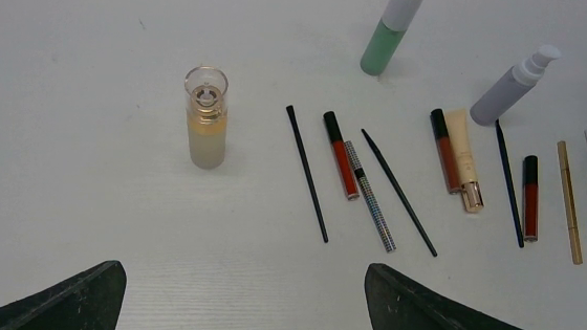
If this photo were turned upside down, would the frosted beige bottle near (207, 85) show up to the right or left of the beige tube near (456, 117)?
right
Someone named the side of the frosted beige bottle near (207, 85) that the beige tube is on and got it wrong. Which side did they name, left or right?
left
